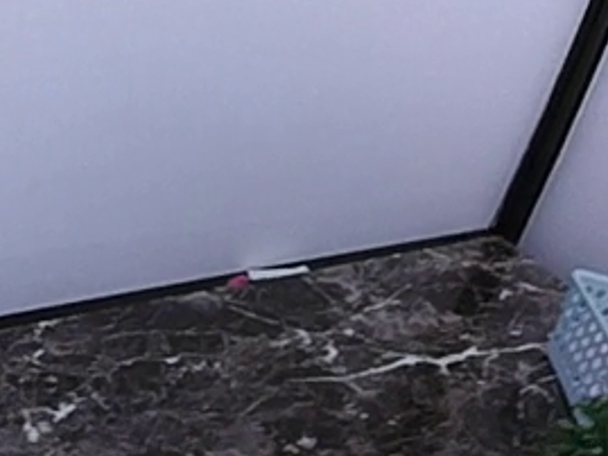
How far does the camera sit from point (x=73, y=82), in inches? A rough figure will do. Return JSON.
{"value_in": 19}
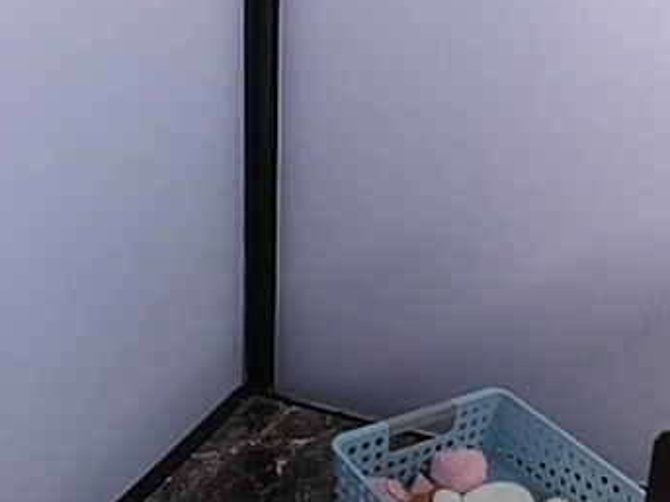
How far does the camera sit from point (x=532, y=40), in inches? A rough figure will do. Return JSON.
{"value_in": 25}
